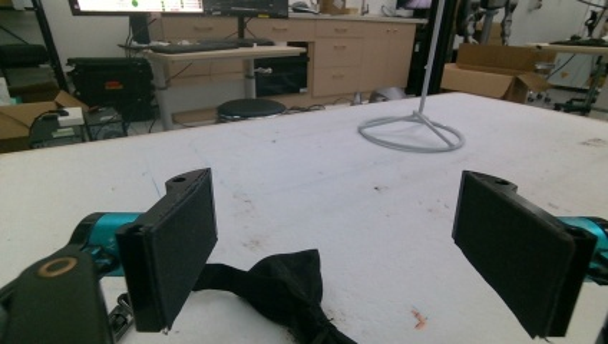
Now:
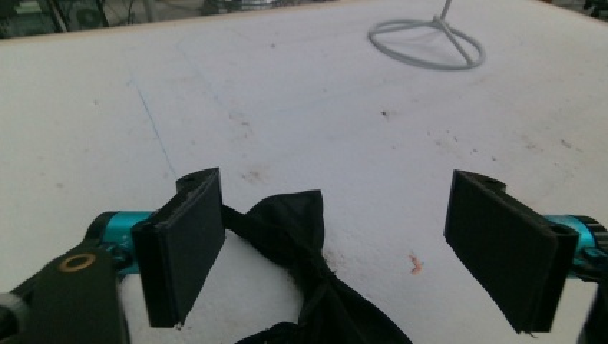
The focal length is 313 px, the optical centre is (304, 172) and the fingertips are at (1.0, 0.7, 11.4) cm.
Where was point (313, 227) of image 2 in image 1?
[311, 280]
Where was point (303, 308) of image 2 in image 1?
out of view
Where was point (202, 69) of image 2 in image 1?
[211, 160]
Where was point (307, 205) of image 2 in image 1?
[305, 263]
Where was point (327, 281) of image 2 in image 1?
[326, 330]
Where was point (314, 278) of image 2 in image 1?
[312, 328]
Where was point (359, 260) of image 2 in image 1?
[360, 317]
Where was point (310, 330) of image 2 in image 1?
out of view
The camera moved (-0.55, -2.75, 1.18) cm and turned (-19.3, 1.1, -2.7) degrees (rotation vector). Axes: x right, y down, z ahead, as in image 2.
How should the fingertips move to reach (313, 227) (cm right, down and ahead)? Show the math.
In image 1: (311, 280)
Lens distortion: small
Without the rotation = (311, 280) rotated by (19.3, -1.1, 2.7) degrees = (302, 171)
Shift in y = 171 - 227 = -56 px
Pixels from centre = 171 - 172 = -1 px
Depth = (focal length × move down - pixels from centre × move ahead) / shift = (313 × (-2.75) - (-1) × 1.18) / (-56) = (-860.75 - (-1.18)) / (-56) = -859.57 / (-56) = 15.3 cm
Right of the camera = (x - centre x) × depth / focal length = (313 - 304) × 15.3 / 313 = 0.4 cm
Down from the camera = (y - centre y) × depth / focal length = (227 - 172) × 15.3 / 313 = 2.7 cm
From the fingertips = (right, down, depth) - fingertips = (0.4, 2.7, 15.3) - (1.0, 0.7, 11.4) = (-0.6, 2.0, 3.9) cm
Is that point where the fingertips would close? no
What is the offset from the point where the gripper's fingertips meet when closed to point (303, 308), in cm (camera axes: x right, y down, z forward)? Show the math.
In image 1: out of view, so can't triangulate
Depth by eye ≈ 13.4 cm
Right of the camera = (x - centre x) × depth / focal length = (303 - 304) × 13.4 / 313 = 0.0 cm
Down from the camera = (y - centre y) × depth / focal length = (308 - 172) × 13.4 / 313 = 5.8 cm
From the fingertips = (right, down, depth) - fingertips = (0.0, 5.8, 13.4) - (1.0, 0.7, 11.4) = (-1.0, 5.1, 2.0) cm
Is that point where the fingertips would close? no
